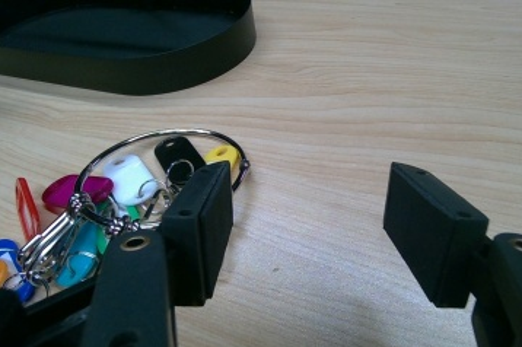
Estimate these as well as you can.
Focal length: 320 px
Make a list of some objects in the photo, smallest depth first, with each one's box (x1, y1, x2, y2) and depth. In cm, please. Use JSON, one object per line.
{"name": "colorful plastic key tag", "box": [55, 222, 99, 287], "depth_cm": 13.7}
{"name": "colorful plastic key tag", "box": [96, 204, 140, 255], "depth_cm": 14.6}
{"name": "colorful plastic key tag", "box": [16, 178, 41, 242], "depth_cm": 16.0}
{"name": "colorful plastic key tag", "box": [42, 175, 114, 211], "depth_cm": 16.7}
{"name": "colorful plastic key tag", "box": [102, 155, 157, 206], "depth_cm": 16.8}
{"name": "colorful plastic key tag", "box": [155, 136, 206, 185], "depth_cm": 17.8}
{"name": "colorful plastic key tag", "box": [204, 144, 241, 171], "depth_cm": 18.5}

